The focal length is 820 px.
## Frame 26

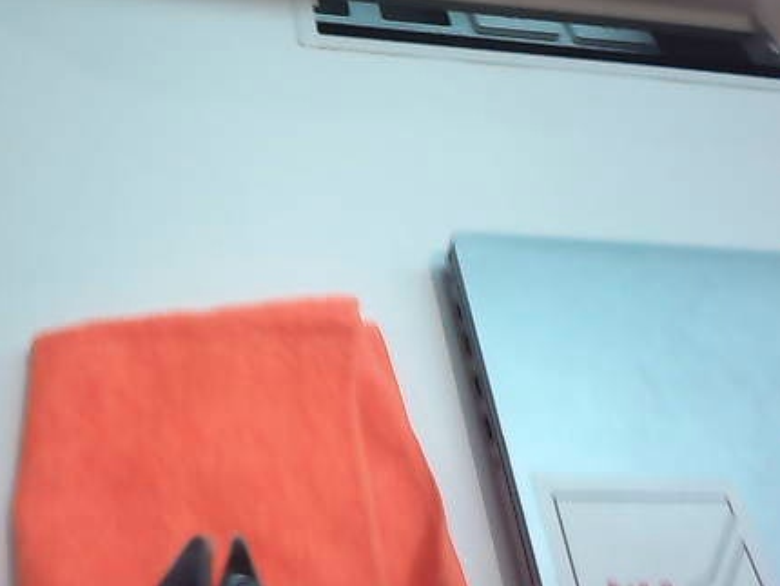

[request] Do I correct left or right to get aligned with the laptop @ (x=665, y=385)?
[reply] right
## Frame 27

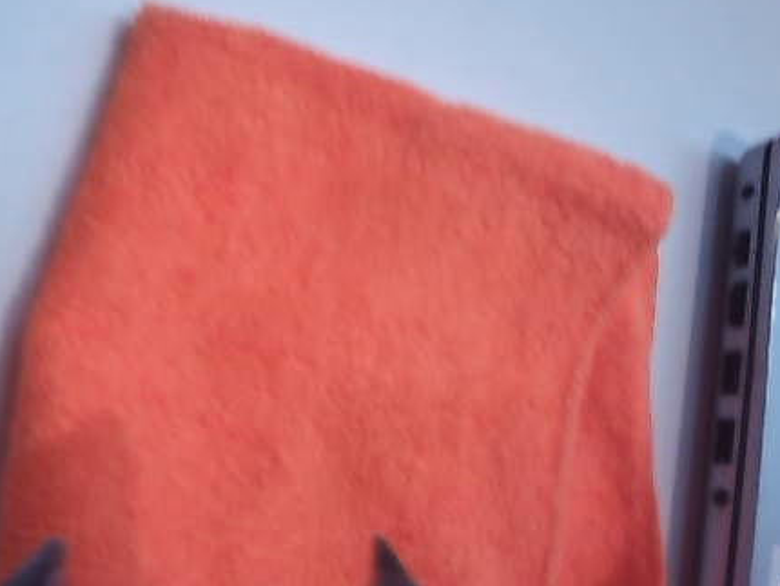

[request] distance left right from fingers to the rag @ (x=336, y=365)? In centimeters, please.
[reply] 1.7 right
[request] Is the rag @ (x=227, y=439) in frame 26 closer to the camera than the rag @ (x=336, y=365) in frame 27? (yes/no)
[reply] no
